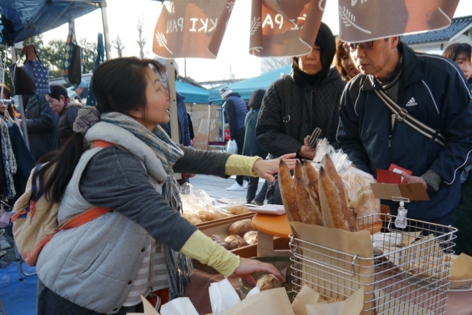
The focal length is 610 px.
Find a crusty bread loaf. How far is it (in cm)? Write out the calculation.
Position in the image: (341, 192)
Edge pixels: (325, 154), (355, 230)
Size in the image = √((355 - 325)² + (230 - 154)²) = 82 px
True size ≈ 25.9 cm
Distance = focal length · true size / size in the image = 610 · 25.9 / 82 = 192.7 cm
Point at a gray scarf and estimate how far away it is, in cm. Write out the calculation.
Position in the image: (170, 185)
Edge pixels: (122, 114), (189, 278)
Size in the image = √((189 - 122)² + (278 - 114)²) = 177 px
True size ≈ 74.7 cm
Distance = focal length · true size / size in the image = 610 · 74.7 / 177 = 257.4 cm
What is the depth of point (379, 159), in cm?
296.9
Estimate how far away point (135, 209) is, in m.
2.287
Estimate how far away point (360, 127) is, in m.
3.101
